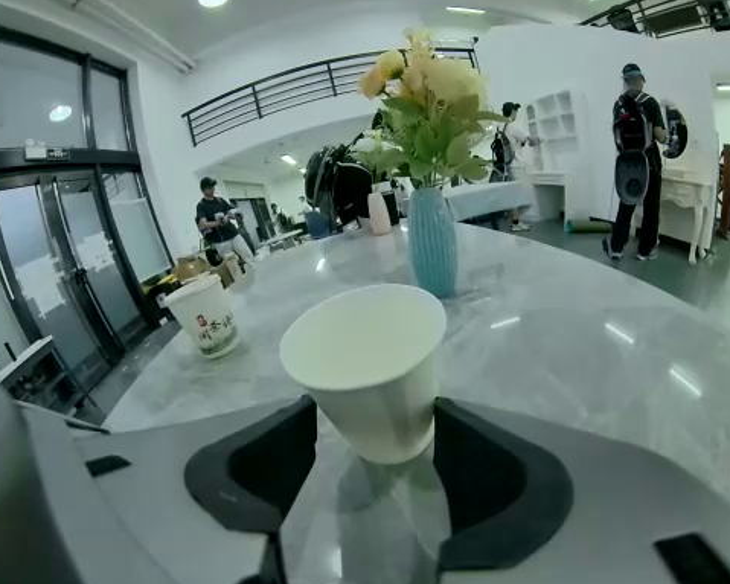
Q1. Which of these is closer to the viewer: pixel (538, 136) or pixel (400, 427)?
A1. Pixel (400, 427)

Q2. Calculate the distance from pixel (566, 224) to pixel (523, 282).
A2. 3297 millimeters

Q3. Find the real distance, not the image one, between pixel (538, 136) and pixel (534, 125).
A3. 204 millimeters

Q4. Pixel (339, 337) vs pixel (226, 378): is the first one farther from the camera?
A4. No

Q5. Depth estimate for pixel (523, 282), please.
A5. 241 millimeters

